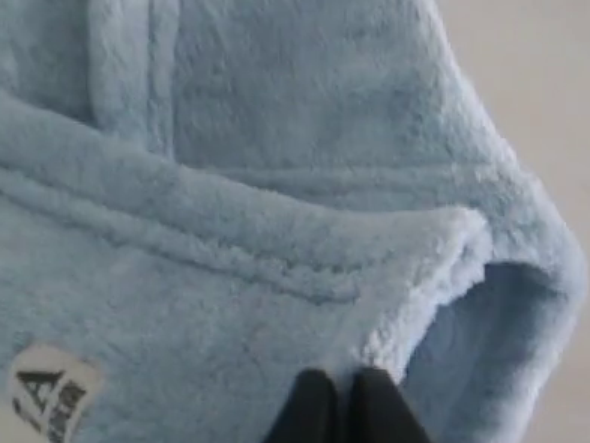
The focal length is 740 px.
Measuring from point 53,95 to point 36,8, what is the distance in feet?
0.075

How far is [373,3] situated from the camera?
0.196 m

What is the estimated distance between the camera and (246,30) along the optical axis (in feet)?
0.672

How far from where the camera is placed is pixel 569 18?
0.210 metres

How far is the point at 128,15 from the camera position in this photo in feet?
0.658

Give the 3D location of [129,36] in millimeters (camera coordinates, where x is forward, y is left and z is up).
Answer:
(201, 44, 49)

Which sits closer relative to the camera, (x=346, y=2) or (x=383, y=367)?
(x=383, y=367)

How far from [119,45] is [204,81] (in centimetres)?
2.4

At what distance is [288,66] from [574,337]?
0.122 m

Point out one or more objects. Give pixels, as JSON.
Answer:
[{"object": "white tag", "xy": [54, 397]}]

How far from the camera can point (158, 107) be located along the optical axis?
8.16 inches

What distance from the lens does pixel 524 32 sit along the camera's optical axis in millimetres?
210

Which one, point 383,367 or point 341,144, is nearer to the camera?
point 383,367

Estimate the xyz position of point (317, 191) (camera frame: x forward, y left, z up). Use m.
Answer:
(0.196, -0.006, 0.008)

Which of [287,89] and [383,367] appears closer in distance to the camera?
[383,367]

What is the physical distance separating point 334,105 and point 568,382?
117 millimetres

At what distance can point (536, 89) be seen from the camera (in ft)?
0.700

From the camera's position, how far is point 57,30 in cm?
20.5
